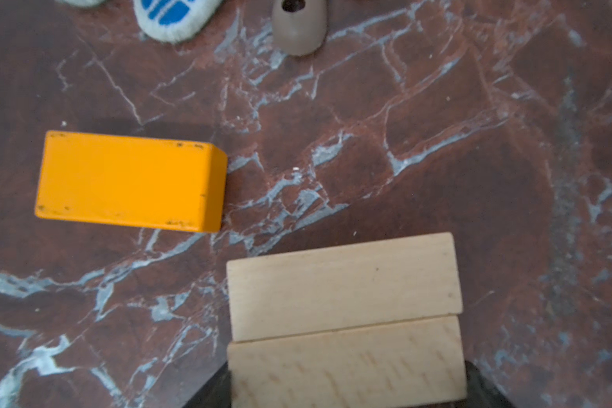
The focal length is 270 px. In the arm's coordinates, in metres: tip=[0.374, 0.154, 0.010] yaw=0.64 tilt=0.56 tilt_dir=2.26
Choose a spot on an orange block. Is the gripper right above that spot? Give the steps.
Orange block: pixel (147, 182)
Where the gripper would land: (342, 373)
Gap right in the image ≈ -0.065 m
Gap up in the image ≈ 0.062 m
Image right, in the arm's axes = (cos(yaw), sin(yaw)) = (cos(0.64), sin(0.64)) = (0.802, 0.597)
Image up, in the arm's axes = (-sin(yaw), cos(yaw)) = (-0.597, 0.802)
Move = gap right × image right + gap up × image up = -0.065 × (0.802, 0.597) + 0.062 × (-0.597, 0.802) = (-0.089, 0.011) m
Goal = tip + move = (0.374, 0.154) + (-0.089, 0.011) = (0.285, 0.165) m
Distance to move = √((-0.089)² + 0.011²) = 0.090 m
Lined up (within 0.02 m)? 0.090 ≥ 0.02, so no
